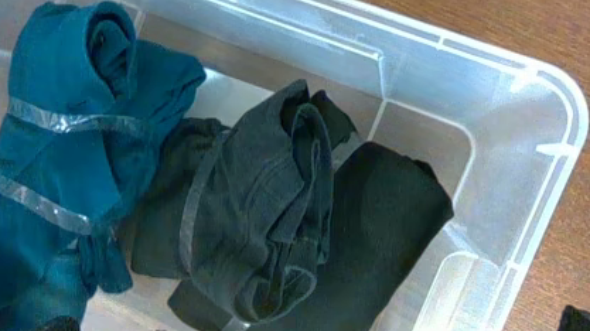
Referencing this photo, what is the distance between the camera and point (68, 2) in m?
0.38

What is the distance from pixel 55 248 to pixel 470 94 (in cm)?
27.5

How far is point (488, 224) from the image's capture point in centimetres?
24.9

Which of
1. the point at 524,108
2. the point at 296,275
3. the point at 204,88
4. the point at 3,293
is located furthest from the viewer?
the point at 204,88

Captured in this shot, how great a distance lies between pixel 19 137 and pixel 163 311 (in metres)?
0.17

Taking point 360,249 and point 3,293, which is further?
point 3,293

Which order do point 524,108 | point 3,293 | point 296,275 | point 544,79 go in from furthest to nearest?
1. point 3,293
2. point 296,275
3. point 524,108
4. point 544,79

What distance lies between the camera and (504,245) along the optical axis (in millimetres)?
216

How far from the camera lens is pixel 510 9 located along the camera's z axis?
0.33 metres

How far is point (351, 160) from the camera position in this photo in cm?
29.1

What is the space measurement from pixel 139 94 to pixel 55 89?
1.96 inches

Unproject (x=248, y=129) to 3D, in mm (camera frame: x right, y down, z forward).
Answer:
(-27, -21, 270)

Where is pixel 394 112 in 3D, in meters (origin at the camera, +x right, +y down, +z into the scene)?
(0.074, -0.040, 0.343)

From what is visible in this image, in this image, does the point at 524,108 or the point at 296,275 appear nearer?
the point at 524,108

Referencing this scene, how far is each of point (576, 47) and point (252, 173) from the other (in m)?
0.25

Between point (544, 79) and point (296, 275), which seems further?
point (296, 275)

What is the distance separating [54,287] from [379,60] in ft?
0.84

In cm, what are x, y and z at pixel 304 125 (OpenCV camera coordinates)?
(0.6, -2.3, 26.8)

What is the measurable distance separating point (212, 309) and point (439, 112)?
211mm

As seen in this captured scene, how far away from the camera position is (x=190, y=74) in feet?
1.06

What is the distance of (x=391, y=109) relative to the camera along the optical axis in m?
0.34

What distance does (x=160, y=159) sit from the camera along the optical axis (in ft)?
1.06

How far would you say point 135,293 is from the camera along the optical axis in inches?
14.57
